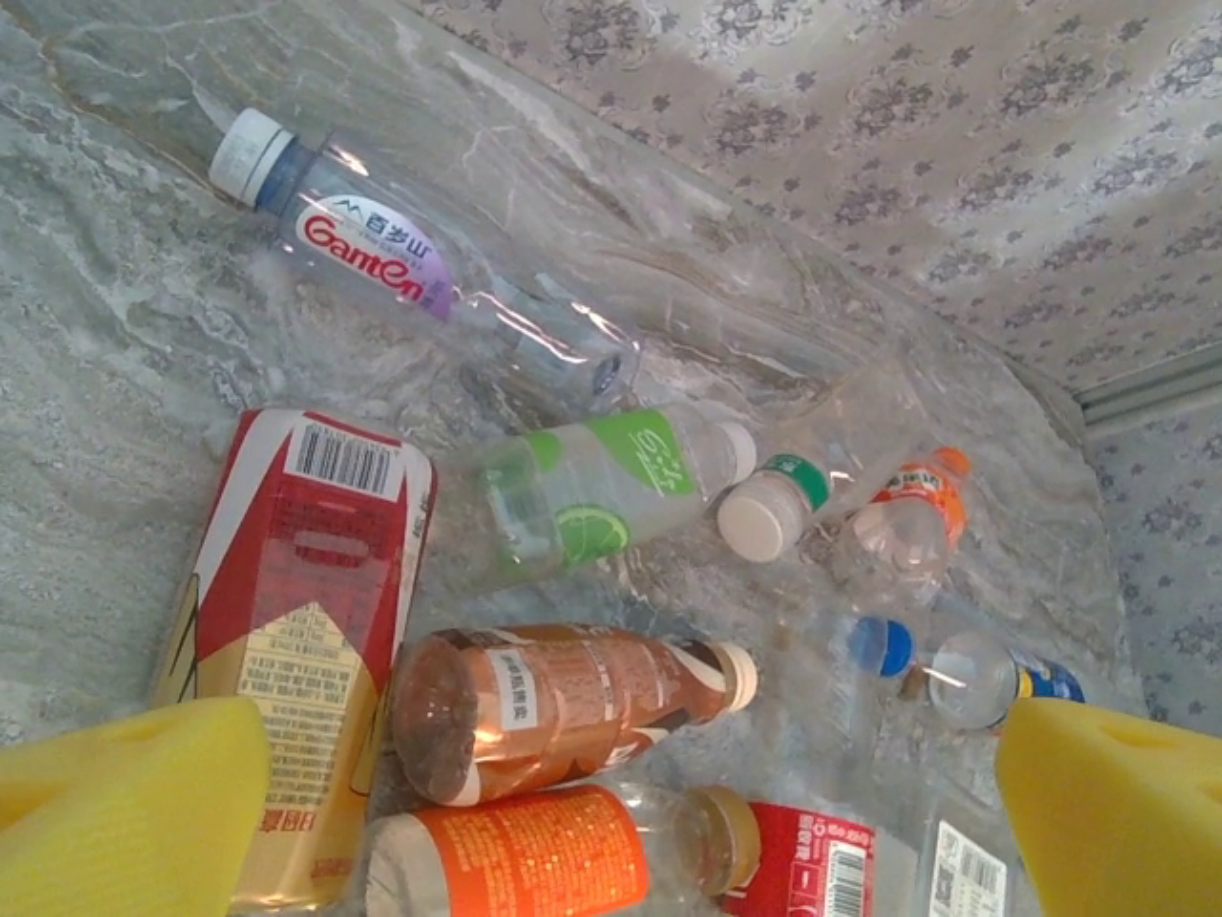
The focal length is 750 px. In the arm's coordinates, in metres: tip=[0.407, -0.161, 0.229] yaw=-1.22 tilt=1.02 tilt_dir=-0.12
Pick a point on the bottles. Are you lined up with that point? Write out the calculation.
Bottles: pixel (556, 698)
Where the gripper would land if it went straight down: (312, 764)
Gap right in the image ≈ 0.076 m
Gap up in the image ≈ 0.022 m
Image right, in the arm's axes = (cos(yaw), sin(yaw)) = (cos(-1.22), sin(-1.22)) = (0.344, -0.939)
Image up, in the arm's axes = (-sin(yaw), cos(yaw)) = (0.939, 0.344)
Move = gap right × image right + gap up × image up = 0.076 × (0.344, -0.939) + 0.022 × (0.939, 0.344) = (0.047, -0.064) m
New position = tip + move = (0.407, -0.161) + (0.047, -0.064) = (0.454, -0.225) m
Distance to move = √(0.047² + (-0.064)²) = 0.079 m
Lined up (within 0.02 m)? 0.079 ≥ 0.02, so no
